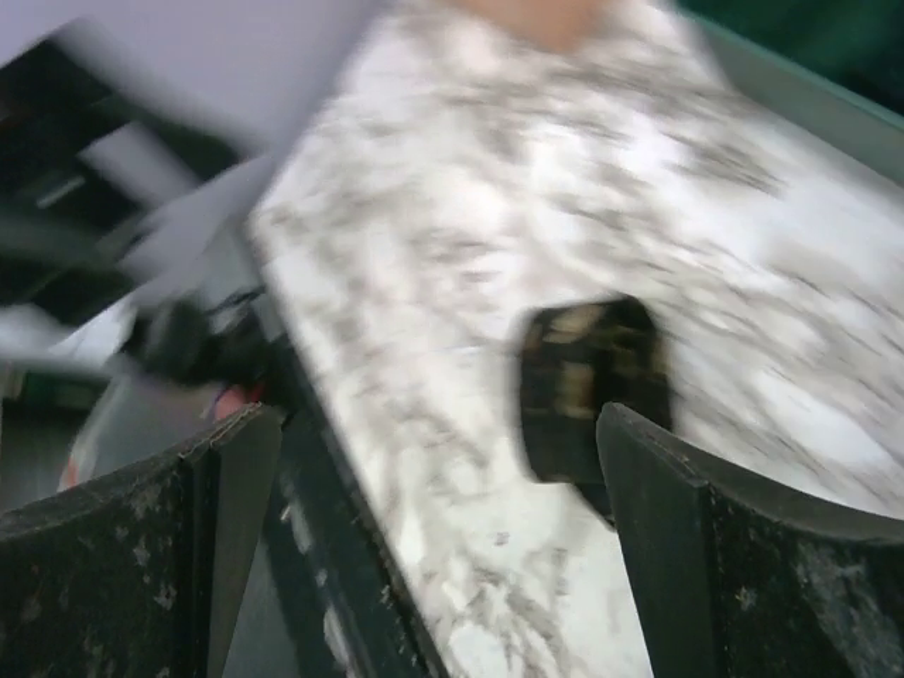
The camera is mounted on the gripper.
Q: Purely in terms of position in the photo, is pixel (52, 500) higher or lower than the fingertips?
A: lower
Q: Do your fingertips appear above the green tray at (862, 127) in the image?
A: no
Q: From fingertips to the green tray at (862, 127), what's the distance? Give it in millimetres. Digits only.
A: 259
